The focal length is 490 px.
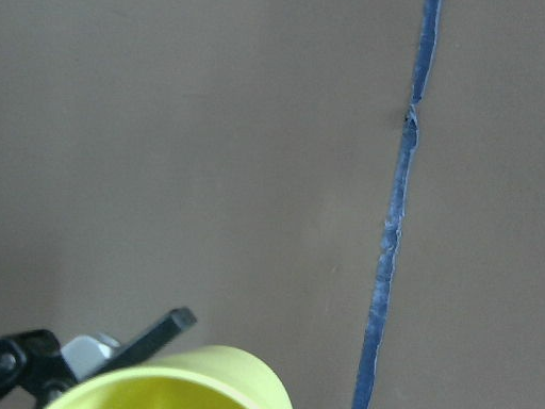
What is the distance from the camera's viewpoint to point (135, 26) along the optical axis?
336 millimetres

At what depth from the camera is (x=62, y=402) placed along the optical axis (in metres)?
0.14

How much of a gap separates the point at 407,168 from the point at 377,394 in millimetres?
132

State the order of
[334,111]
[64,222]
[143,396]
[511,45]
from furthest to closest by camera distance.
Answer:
[64,222] → [334,111] → [511,45] → [143,396]

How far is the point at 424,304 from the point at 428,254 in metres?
0.03

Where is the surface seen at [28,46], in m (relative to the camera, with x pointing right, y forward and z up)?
(-0.196, 0.382, 0.127)

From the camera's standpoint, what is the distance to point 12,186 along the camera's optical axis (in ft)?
1.33

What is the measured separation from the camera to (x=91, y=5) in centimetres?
35.1

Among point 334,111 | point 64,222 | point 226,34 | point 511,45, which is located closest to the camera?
point 511,45

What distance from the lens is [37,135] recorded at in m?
0.39

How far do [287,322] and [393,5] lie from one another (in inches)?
7.66

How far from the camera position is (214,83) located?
315mm

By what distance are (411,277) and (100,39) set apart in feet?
0.88

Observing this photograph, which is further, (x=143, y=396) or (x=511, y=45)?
(x=511, y=45)

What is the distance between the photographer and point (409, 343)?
281 mm

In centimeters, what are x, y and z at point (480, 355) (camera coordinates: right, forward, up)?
(10.9, 26.6, -7.9)

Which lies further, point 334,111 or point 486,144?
point 334,111

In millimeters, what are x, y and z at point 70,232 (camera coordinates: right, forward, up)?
(-159, 382, -22)

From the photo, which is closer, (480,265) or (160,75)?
(480,265)

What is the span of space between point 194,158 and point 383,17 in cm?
14.6

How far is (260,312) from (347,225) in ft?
0.27

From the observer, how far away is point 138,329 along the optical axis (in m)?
0.36

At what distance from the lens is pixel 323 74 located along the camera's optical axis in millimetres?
285
